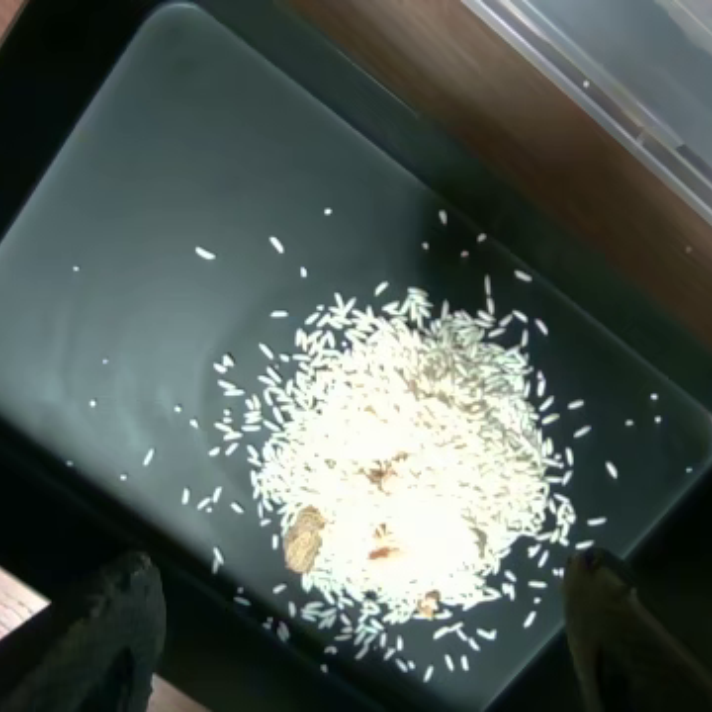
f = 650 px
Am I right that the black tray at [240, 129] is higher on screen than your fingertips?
yes
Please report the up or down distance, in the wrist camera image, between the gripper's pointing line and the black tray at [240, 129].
up 4.7cm
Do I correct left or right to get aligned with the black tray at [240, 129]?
left
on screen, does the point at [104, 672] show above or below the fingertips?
below
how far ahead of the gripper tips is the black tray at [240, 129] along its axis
15.3cm
